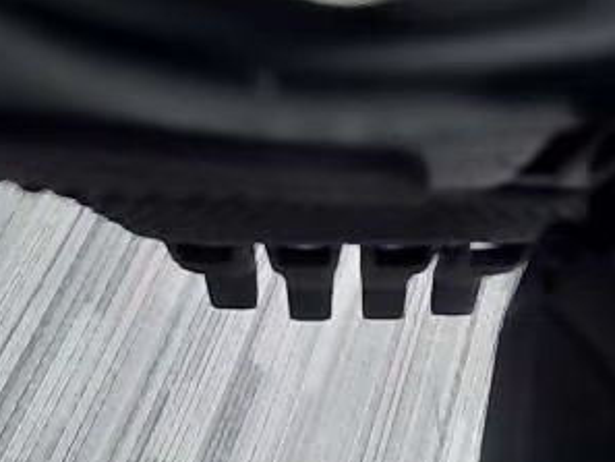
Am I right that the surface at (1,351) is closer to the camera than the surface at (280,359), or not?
Yes
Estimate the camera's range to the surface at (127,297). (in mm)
Roughly 606 mm from the viewpoint.
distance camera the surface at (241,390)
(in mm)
About 621 mm.
